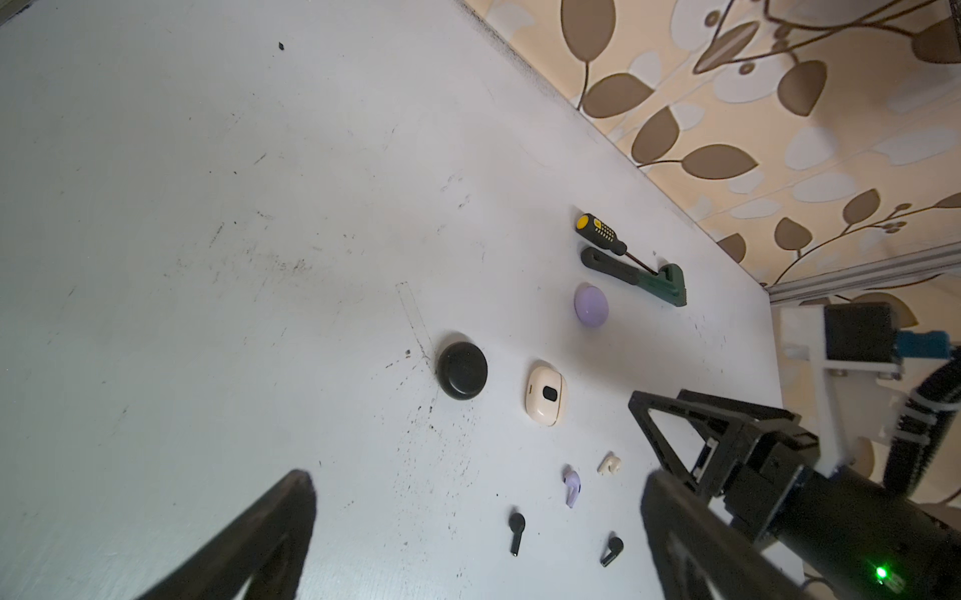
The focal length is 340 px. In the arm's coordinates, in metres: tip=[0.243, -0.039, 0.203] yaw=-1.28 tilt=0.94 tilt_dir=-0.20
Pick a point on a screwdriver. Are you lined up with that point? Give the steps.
Screwdriver: at (598, 234)
Spot straight below the gripper: (333, 450)
Offset right in the picture ≈ 0.293 m
Offset up in the picture ≈ 0.238 m
Picture right, in the arm's axes = (cos(yaw), sin(yaw)) = (cos(-1.28), sin(-1.28)) = (0.287, -0.958)
Picture up, in the arm's axes = (-sin(yaw), cos(yaw)) = (0.958, 0.287)
Move = offset right × picture right + offset up × picture up = 0.293 × (0.287, -0.958) + 0.238 × (0.958, 0.287) = (0.312, -0.212) m
Goal = tip + move = (0.243, -0.039) + (0.312, -0.212) = (0.555, -0.251) m
Distance to move = √(0.312² + (-0.212)²) = 0.377 m
Lined up (within 0.02 m)? 0.377 ≥ 0.02, so no
